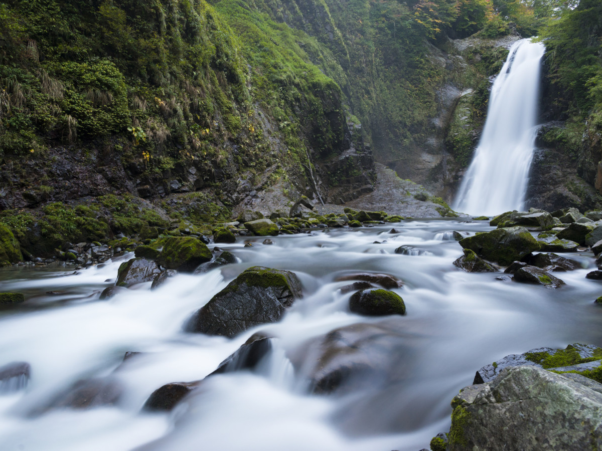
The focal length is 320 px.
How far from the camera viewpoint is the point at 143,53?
11.8m

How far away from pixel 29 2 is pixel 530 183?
88.5ft

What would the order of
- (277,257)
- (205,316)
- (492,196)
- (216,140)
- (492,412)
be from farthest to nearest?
1. (492,196)
2. (216,140)
3. (277,257)
4. (205,316)
5. (492,412)

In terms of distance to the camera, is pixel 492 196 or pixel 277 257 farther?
pixel 492 196

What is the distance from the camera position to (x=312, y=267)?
6576 millimetres

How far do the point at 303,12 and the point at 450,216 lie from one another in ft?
79.4

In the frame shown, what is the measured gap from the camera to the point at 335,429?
2.40 meters

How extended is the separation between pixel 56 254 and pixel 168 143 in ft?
20.1

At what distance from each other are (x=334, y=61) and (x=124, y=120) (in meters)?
25.3

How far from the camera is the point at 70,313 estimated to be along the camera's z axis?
4387mm

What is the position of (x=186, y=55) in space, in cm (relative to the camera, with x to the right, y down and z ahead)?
(-504, -745, 1384)

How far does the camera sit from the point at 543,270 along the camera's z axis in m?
5.05

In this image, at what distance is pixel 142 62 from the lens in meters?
11.8

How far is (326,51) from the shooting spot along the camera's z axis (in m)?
30.3

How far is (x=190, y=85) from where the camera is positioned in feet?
45.3

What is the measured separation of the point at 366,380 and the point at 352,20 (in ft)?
127

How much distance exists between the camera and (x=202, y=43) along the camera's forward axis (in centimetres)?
1467

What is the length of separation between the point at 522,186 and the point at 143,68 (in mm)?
23687

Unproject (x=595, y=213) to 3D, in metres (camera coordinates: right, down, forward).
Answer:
(10.16, -0.42, 11.17)

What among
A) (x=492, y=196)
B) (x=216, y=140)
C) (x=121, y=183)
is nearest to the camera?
(x=121, y=183)

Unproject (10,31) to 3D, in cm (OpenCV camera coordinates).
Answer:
(-796, -533, 855)

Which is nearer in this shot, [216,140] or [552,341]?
[552,341]

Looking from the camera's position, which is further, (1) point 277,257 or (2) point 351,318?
(1) point 277,257
